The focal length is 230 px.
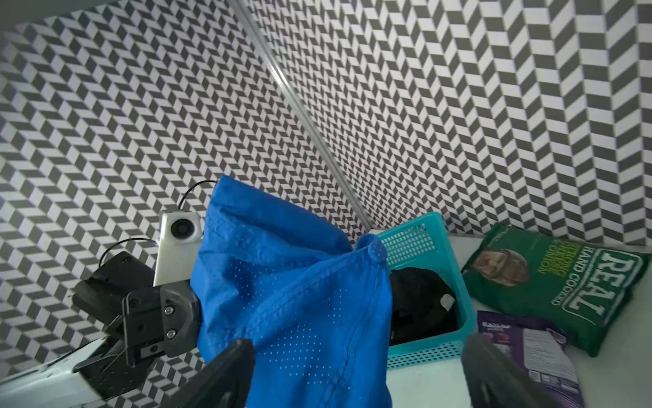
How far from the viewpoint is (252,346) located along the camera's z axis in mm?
85

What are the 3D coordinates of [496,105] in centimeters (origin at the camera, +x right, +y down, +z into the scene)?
(27.5, -17.4, 39.9)

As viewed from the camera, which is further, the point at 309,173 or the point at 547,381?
the point at 309,173

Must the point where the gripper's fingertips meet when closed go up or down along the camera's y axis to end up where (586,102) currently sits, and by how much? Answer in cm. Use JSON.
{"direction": "up", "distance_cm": 19.6}

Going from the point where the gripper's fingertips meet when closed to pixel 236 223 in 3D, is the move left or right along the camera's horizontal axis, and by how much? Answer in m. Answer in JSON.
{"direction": "left", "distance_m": 0.082}

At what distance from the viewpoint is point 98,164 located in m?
0.538

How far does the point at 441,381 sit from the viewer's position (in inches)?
15.28

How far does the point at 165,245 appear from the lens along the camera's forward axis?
0.248 meters

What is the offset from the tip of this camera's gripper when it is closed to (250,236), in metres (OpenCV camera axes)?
(-0.071, -0.032, 0.086)

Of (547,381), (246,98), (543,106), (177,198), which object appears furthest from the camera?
(246,98)

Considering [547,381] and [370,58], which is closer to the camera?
[547,381]

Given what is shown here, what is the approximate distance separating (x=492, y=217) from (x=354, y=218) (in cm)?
51.0

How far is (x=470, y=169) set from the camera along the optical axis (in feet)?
1.672

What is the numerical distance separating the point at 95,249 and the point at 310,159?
62.0 centimetres

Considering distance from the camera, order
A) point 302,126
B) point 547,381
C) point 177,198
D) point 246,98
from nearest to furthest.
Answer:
point 547,381 → point 177,198 → point 246,98 → point 302,126

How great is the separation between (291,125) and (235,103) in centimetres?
18.2

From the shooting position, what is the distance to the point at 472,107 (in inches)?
16.86

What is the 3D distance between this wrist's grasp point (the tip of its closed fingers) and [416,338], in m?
0.426

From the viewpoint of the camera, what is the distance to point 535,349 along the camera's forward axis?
1.086ft

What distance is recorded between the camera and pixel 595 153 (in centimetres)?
34.8

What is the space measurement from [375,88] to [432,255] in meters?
0.429

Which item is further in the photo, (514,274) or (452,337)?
(514,274)

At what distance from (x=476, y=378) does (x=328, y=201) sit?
82.3 centimetres

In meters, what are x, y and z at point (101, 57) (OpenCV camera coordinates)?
(-0.559, -0.338, 0.536)

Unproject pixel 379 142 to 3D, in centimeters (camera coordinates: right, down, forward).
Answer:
(11.7, -18.3, 65.0)

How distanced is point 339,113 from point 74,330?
0.834m

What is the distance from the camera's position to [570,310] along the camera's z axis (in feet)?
1.135
